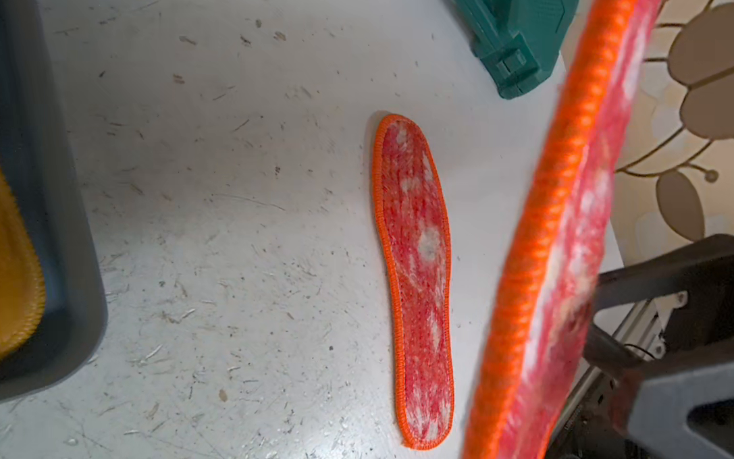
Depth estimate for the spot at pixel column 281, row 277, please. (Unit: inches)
Roughly 11.8in.
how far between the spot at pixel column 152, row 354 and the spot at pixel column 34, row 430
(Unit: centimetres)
Roughly 4.9cm.
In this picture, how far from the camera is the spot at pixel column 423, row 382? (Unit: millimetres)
Roughly 336mm.
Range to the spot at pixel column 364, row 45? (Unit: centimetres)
Roughly 37.9cm.
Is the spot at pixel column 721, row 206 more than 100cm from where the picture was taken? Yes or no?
No.
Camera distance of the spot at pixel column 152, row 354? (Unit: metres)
Roughly 0.254m.
